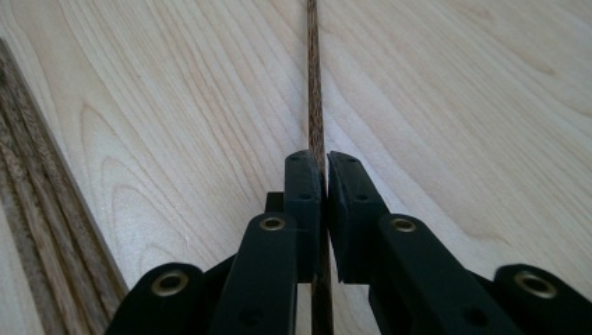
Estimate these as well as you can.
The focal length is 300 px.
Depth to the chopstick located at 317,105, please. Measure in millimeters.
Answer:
Looks like 146 mm.
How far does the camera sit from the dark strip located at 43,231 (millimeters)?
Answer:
It's about 117 mm away.
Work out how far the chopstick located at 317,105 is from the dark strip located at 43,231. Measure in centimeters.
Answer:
It's about 12.5 cm.
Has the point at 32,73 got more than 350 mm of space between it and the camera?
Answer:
No.
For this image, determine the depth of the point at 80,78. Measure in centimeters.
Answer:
It's roughly 14.7 cm from the lens.
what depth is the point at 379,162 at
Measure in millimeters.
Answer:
About 142 mm from the camera.
